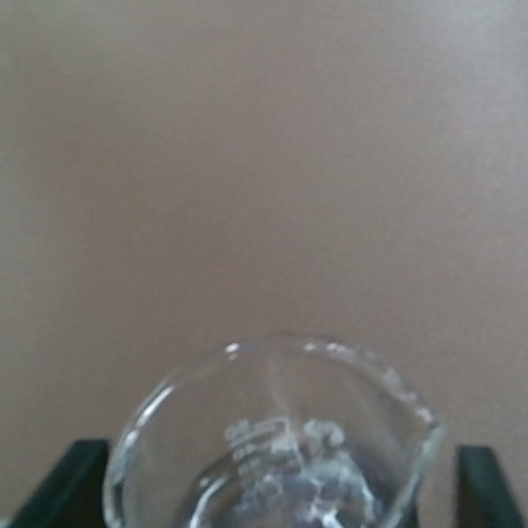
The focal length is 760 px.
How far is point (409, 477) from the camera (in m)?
0.142
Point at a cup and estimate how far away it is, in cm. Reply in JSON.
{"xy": [262, 487], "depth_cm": 15.3}
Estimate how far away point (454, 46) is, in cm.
35.3
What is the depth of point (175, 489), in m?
0.148
